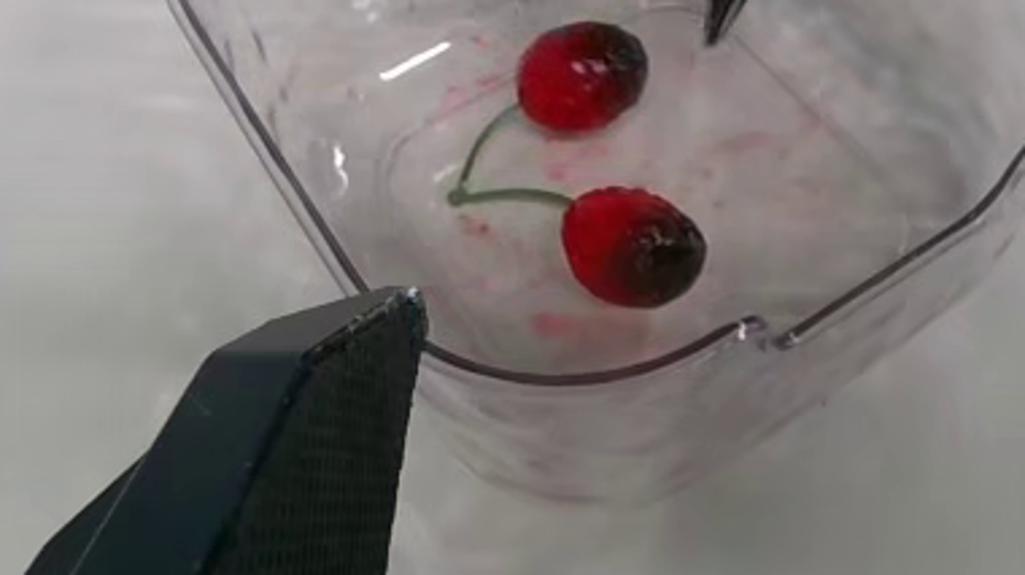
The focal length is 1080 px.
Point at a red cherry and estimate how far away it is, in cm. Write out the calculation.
Pixel: (583, 68)
Edges: (519, 78), (646, 78)
Size in pixels = 646 - 519 = 127 px
Physical size ≈ 3.1 cm
Distance = focal length × physical size / size in pixels = 1080 × 3.1 / 127 = 26.4 cm
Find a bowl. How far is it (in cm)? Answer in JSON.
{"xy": [853, 149], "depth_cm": 26.8}
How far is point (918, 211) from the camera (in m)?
0.257
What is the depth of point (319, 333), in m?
0.083
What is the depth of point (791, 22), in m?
0.292
